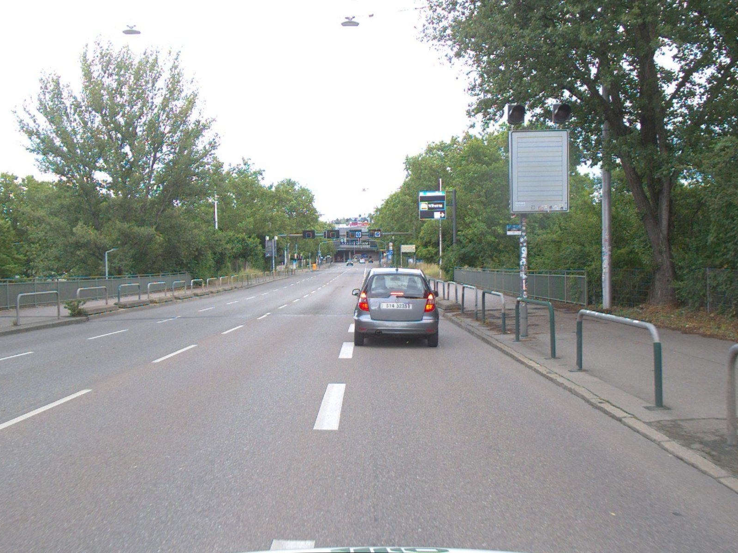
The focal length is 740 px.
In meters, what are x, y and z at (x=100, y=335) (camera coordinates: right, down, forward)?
(-6.75, 1.42, 18.59)

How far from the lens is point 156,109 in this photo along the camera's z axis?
198 ft

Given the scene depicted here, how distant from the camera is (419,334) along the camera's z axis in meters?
14.4

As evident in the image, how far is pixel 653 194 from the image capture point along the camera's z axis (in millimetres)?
21746

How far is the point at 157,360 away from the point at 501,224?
160 feet

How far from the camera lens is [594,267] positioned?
24619 millimetres

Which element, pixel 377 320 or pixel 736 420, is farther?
pixel 377 320

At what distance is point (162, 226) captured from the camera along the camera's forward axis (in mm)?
62415

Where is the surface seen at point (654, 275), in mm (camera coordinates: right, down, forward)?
(8091, -18, 21328)

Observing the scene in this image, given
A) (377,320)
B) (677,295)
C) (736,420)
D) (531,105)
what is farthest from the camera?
(531,105)

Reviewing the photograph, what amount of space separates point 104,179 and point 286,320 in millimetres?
43828

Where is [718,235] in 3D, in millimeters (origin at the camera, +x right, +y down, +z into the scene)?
(8531, -957, 18404)

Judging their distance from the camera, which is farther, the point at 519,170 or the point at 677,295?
the point at 677,295

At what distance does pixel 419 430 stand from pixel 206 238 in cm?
5605

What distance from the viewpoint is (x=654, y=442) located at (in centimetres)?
681

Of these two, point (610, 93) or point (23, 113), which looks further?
point (23, 113)

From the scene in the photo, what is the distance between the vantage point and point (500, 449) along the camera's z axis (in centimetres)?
653

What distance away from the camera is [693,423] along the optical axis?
731 cm

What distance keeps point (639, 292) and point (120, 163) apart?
3889cm

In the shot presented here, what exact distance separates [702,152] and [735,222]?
1856 millimetres

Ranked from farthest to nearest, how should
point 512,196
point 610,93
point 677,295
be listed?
1. point 677,295
2. point 610,93
3. point 512,196

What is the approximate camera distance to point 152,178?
56.4 m

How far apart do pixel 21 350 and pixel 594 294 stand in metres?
17.4
